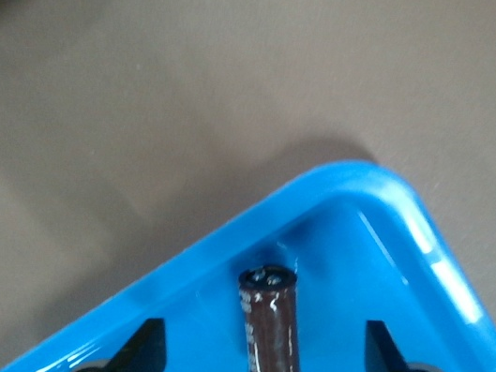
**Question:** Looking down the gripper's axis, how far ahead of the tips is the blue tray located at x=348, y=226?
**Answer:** about 0.024 metres

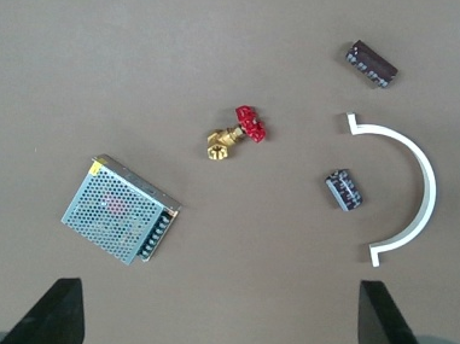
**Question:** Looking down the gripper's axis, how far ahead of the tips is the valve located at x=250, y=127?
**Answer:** about 0.409 metres

